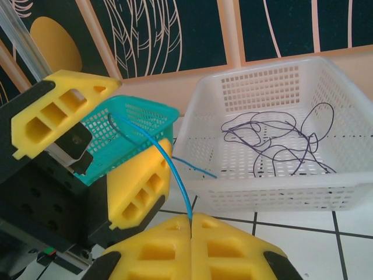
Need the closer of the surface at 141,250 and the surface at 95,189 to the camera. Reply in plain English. Closer: the surface at 141,250
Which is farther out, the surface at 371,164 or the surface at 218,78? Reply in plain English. The surface at 218,78 is the farther one.
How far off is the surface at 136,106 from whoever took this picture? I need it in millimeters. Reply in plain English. Maybe 524 mm.
